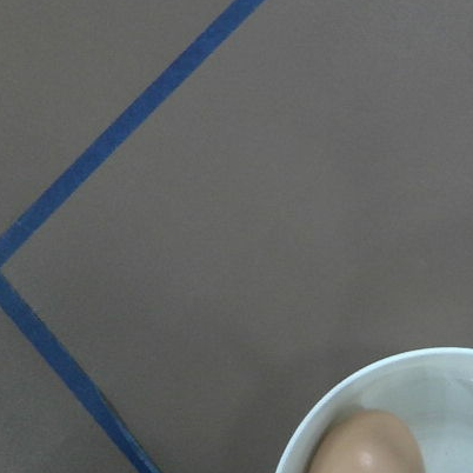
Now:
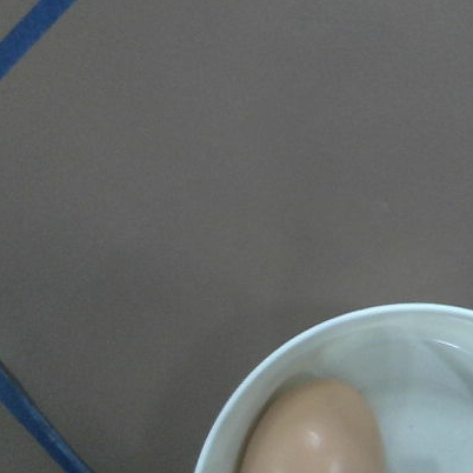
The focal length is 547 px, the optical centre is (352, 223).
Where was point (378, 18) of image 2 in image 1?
[418, 108]
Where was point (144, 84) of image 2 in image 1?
[225, 161]
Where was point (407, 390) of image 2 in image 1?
[443, 421]
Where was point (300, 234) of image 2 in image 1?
[352, 286]
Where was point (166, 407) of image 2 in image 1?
[237, 432]
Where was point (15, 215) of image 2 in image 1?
[117, 268]
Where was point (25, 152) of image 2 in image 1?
[126, 216]
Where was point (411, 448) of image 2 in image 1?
[446, 472]
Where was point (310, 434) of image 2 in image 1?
[363, 456]
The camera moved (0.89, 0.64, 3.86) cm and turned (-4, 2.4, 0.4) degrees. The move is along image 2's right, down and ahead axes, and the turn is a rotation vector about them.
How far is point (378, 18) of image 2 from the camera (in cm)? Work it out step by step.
In image 1: (418, 108)
Lens distortion: small
Corrected for the turn = (418, 108) rotated by (4, -2.4, -0.4) degrees = (395, 68)
Parallax in y = 68 - 18 = 50 px
Pixels from centre = 68 - 223 = -155 px
Depth = (focal length · move down - pixels from centre · move ahead) / parallax = (547 · 0.64 - (-155) · 3.86) / 50 = (350.08 - (-598.3)) / 50 = 948.38 / 50 = 19.0 cm
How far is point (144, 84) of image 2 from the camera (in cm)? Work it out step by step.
In image 1: (225, 161)
Lens distortion: small
Corrected for the turn = (225, 161) rotated by (4, -2.4, -0.4) degrees = (199, 122)
Parallax in x = 199 - 144 = 55 px
Pixels from centre = 199 - 352 = -153 px
Depth = (focal length · move right - pixels from centre · move ahead) / parallax = (547 · 0.89 - (-153) · 3.86) / 55 = (486.83 - (-590.58)) / 55 = 1077.41 / 55 = 19.6 cm
